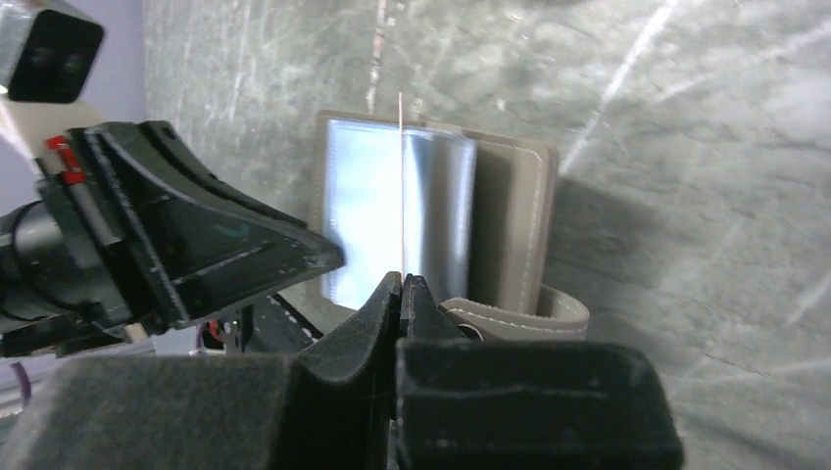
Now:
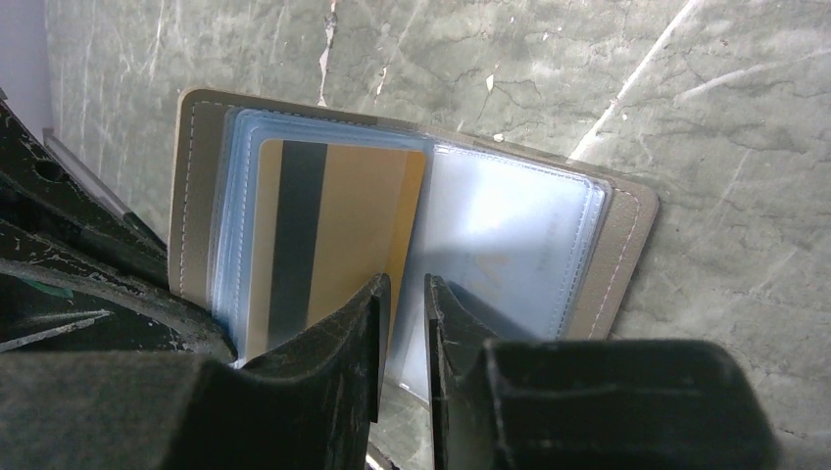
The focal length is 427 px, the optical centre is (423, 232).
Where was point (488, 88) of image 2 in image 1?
[500, 109]
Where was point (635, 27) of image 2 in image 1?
[608, 54]
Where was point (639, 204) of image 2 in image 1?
[623, 193]
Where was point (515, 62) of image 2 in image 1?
[520, 87]
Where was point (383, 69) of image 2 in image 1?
[418, 100]
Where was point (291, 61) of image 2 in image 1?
[344, 99]
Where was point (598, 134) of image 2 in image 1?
[587, 139]
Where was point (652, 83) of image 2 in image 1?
[624, 96]
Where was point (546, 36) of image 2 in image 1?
[542, 65]
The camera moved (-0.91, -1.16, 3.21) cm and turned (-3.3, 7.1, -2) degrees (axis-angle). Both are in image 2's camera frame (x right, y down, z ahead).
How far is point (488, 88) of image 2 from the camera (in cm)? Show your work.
Same point in image 1: (500, 109)
Lens distortion: small
With the camera's turn undone = (500, 109) rotated by (3.3, -7.1, 2) degrees = (452, 86)
Parallax in x = 452 - 488 = -36 px
Pixels from centre = 452 - 423 = 29 px
Depth = (focal length * move right - pixels from centre * move ahead) / parallax = (427 * (-0.91) - 29 * 3.21) / (-36) = (-388.57 - 93.09) / (-36) = -481.66 / (-36) = 13.4 cm
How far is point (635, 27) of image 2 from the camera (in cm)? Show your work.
Same point in image 1: (608, 54)
Lens distortion: small
With the camera's turn undone = (608, 54) rotated by (3.3, -7.1, 2) degrees = (558, 39)
Parallax in x = 558 - 635 = -77 px
Pixels from centre = 558 - 423 = 135 px
Depth = (focal length * move right - pixels from centre * move ahead) / parallax = (427 * (-0.91) - 135 * 3.21) / (-77) = (-388.57 - 433.35) / (-77) = -821.92 / (-77) = 10.7 cm
